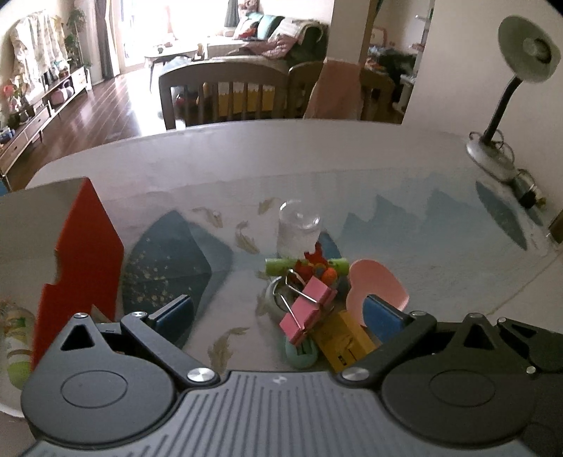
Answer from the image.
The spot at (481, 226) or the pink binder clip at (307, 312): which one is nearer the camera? pink binder clip at (307, 312)
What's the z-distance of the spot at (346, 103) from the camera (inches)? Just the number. 36.2
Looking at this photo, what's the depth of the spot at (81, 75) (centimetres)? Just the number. 248.4
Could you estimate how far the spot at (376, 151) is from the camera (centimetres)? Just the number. 45.3
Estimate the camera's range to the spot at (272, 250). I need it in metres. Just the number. 0.290
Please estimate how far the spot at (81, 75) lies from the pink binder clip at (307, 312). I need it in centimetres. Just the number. 437.8
